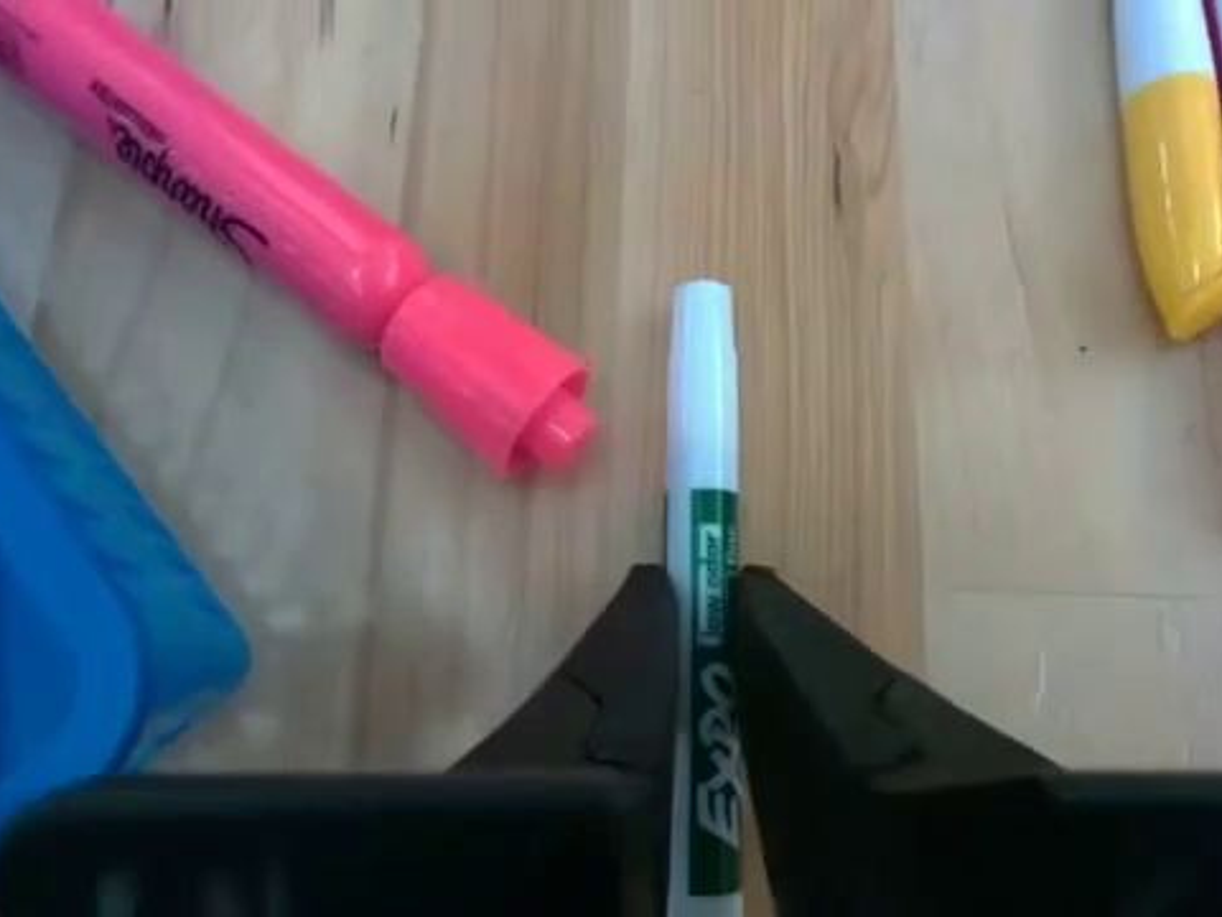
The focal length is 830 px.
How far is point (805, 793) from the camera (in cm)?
7.2
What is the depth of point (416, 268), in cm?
11.0
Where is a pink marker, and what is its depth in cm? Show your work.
Position in the image: (500, 380)
Edges: (258, 264), (324, 174)
Size in pixels = sqrt((324 - 258)^2 + (264 - 174)^2) = 112 px
Real size: about 1.5 cm
Depth = focal length * real size / size in pixels = 830 * 1.5 / 112 = 11.1 cm
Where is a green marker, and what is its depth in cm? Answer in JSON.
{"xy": [703, 393], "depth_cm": 11.1}
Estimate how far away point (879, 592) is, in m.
0.115
